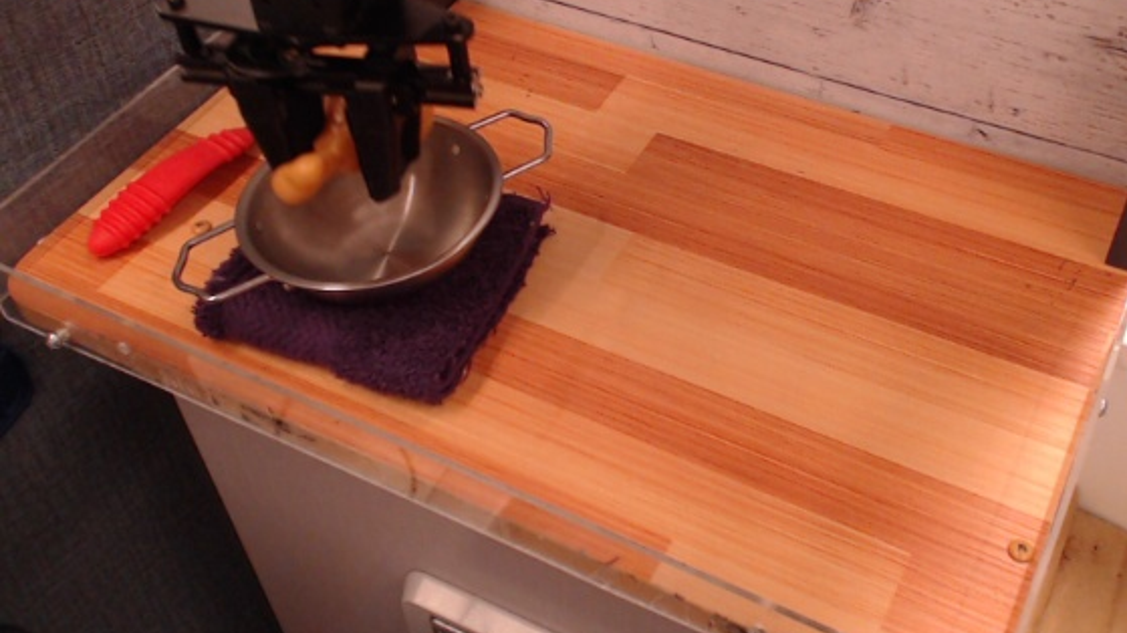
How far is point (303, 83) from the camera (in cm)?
40.0
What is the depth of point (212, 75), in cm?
40.5
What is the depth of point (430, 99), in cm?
39.5
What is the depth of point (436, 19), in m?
0.382
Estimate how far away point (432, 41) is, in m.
0.376
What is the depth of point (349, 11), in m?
0.381
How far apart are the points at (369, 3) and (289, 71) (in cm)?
3.6
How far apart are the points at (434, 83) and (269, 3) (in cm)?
5.5
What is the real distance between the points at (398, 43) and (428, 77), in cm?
1.7
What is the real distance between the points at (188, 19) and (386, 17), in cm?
6.3
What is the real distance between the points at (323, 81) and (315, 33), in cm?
2.5
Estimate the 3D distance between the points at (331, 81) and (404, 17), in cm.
3.5
